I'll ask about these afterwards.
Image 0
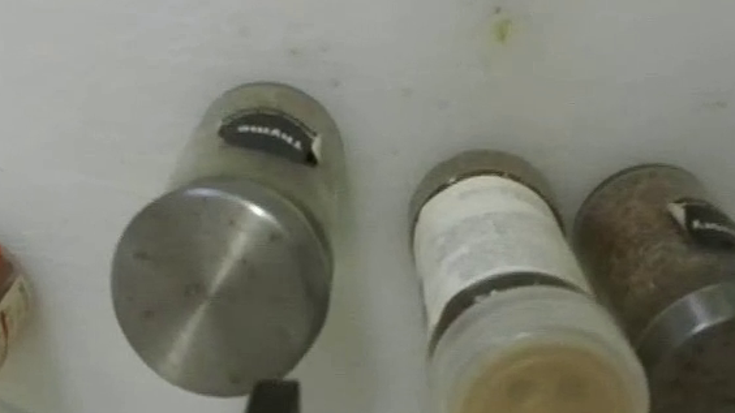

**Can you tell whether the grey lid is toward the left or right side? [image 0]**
Left.

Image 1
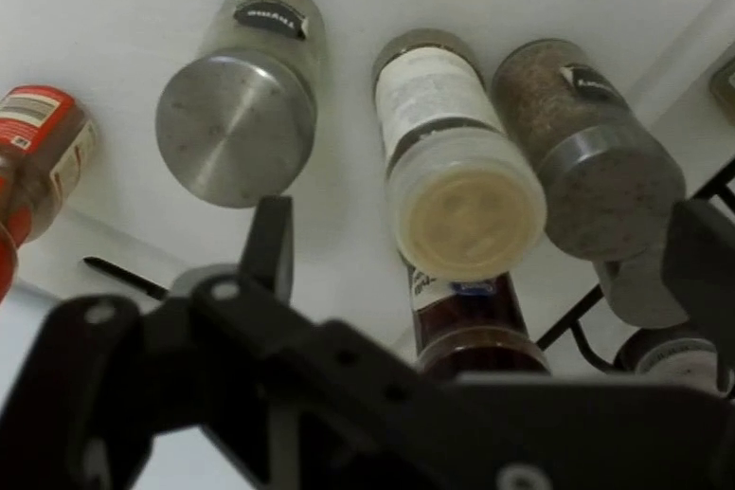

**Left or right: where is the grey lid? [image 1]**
Left.

